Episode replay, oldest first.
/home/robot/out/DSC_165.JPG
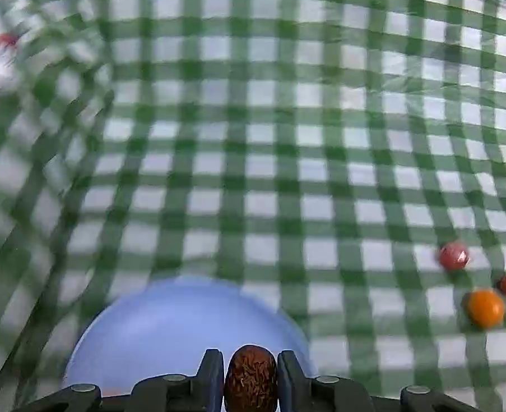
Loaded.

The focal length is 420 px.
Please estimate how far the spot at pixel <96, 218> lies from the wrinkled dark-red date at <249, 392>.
About 34.6 cm apart.

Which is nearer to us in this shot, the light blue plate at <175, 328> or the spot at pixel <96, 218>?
The closer one is the light blue plate at <175, 328>.

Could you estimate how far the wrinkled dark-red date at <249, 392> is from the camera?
11.9 cm, roughly.

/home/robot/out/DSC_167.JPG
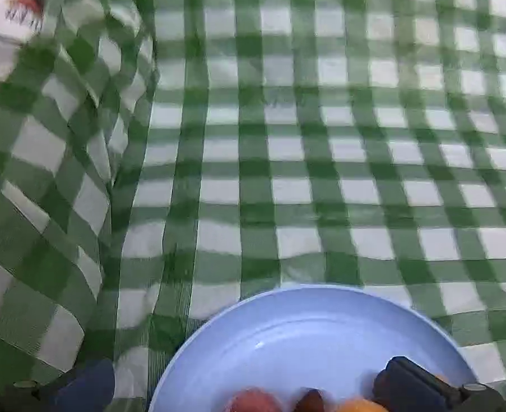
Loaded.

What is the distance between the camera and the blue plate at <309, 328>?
About 25.3 cm.

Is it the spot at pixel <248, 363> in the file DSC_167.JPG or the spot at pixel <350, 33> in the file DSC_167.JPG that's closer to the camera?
the spot at pixel <248, 363> in the file DSC_167.JPG

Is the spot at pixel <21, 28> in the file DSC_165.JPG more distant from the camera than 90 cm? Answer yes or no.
No

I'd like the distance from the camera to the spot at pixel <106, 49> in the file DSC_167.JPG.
Around 32.8 cm.

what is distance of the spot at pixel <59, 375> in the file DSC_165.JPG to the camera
29.8 cm, roughly.

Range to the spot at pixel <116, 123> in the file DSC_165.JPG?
It's 52.2 cm away.

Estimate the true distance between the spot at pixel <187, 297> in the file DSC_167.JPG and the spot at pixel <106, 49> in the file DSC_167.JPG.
That's roughly 22.1 cm.

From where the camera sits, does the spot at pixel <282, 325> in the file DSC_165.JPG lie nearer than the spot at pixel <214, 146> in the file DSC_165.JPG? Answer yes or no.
Yes

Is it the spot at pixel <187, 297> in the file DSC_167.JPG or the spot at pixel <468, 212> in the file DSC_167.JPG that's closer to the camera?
the spot at pixel <187, 297> in the file DSC_167.JPG

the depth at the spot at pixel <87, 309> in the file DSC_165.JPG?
Looks like 34.3 cm.

